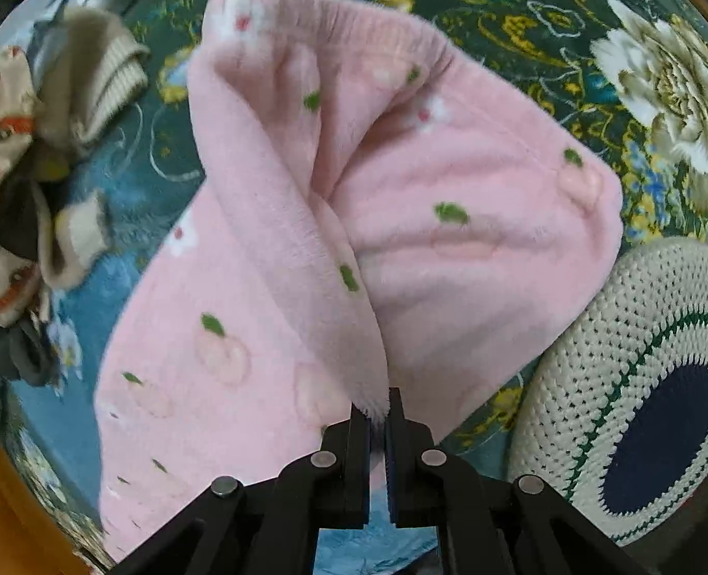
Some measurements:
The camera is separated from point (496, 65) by 18 cm.
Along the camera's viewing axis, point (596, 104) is 16 cm out.
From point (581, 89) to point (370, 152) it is 19 cm.
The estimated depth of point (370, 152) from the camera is 15 cm.
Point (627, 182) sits 17 cm from the camera.
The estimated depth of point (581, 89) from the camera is 16 cm.
